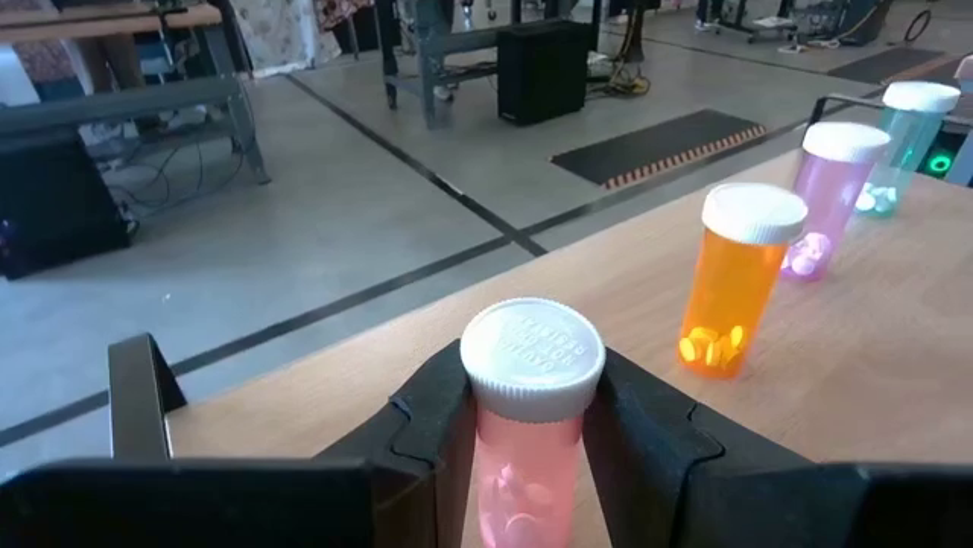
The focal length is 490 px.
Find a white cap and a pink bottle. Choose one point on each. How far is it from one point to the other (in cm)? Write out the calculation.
White cap: pixel (532, 347), depth ≈ 9.3 cm
Pink bottle: pixel (843, 145), depth ≈ 17.8 cm
Gap in the image plane ≈ 13.5 cm
Depth gap = 17.8 − 9.3 = 8.5 cm
Straight-line distance = √(gap in the image plane² + depth gap²) = √(13.5² + 8.5²) = 16.0 cm
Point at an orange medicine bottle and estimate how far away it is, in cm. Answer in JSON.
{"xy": [754, 213], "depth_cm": 13.7}
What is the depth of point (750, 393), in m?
0.160
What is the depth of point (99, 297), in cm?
181.6
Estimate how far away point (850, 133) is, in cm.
18.1
